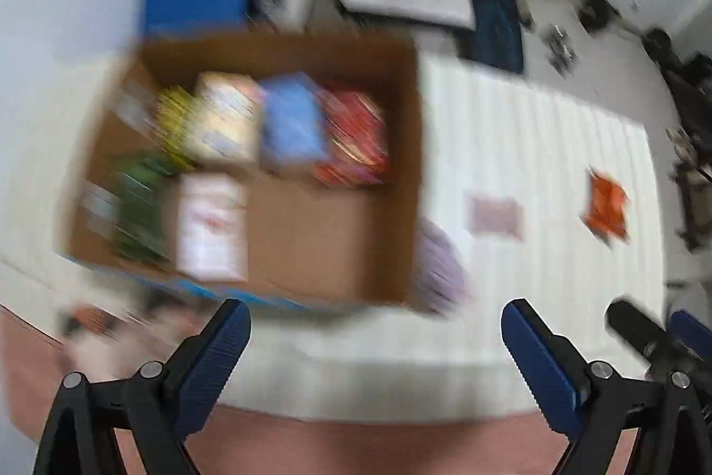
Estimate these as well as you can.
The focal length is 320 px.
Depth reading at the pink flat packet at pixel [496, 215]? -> 37.2cm
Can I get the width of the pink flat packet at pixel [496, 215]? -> 4.4cm
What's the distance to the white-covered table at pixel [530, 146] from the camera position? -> 40.7cm
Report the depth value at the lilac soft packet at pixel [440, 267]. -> 34.6cm
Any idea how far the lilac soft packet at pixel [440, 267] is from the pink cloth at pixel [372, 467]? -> 24.8cm
